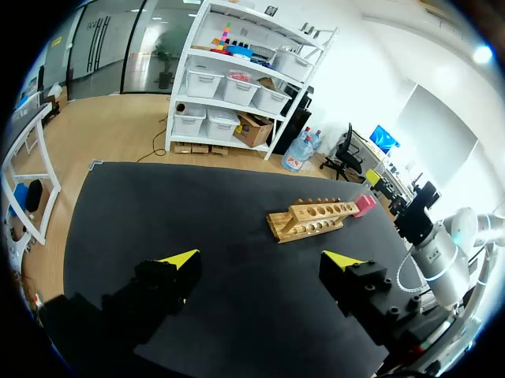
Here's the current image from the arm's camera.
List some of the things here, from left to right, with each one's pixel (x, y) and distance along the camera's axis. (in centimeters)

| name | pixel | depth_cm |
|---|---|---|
| cardboard box | [179, 147] | 146.6 |
| white plastic bin | [188, 124] | 132.2 |
| cardboard box | [196, 147] | 155.3 |
| white plastic bin | [200, 82] | 104.4 |
| white storage shelf | [202, 138] | 147.8 |
| white storage shelf | [217, 100] | 122.6 |
| white plastic bin | [221, 124] | 142.9 |
| cardboard box | [222, 150] | 168.1 |
| white plastic bin | [237, 91] | 121.2 |
| white storage shelf | [248, 65] | 105.9 |
| cardboard box | [253, 131] | 159.2 |
| white plastic bin | [267, 100] | 135.3 |
| white plastic bin | [288, 63] | 109.4 |
| large water bottle | [300, 150] | 182.6 |
| wooden test tube rack | [301, 220] | 28.9 |
| large water bottle | [316, 141] | 223.3 |
| black office chair | [346, 159] | 202.7 |
| pink block | [364, 203] | 49.5 |
| computer monitor | [379, 136] | 218.8 |

